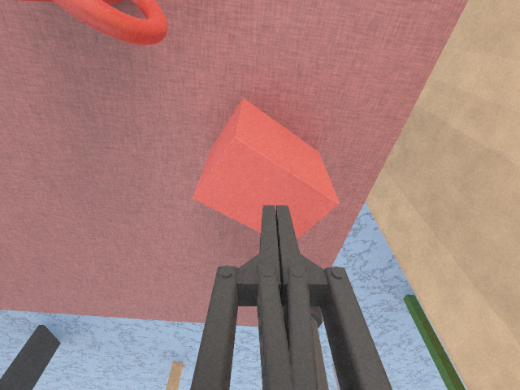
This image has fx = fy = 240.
Left or right of the claw is the spot at pixel (30, 123)?
(a) left (b) right
a

Exercise: find the lateral displacement from the fingertips to the spot at pixel (132, 197).
(a) 14.4 cm to the left (b) 14.4 cm to the right
a

What advance is still needed to bring the fingertips level with the block near (264, 172)?
(a) 3.0 cm (b) 6.5 cm
a

how much further forward from fingertips to the spot at pixel (264, 194)
(a) 11.8 cm (b) 3.1 cm (c) 7.5 cm (d) 4.8 cm
b

How much farther forward along the tool axis is the spot at pixel (30, 123) than the fingertips?
(a) 10.8 cm (b) 5.5 cm (c) 7.7 cm
a

What's the left-right separation from the fingertips to the block near (264, 172)?
0.5 cm to the left.

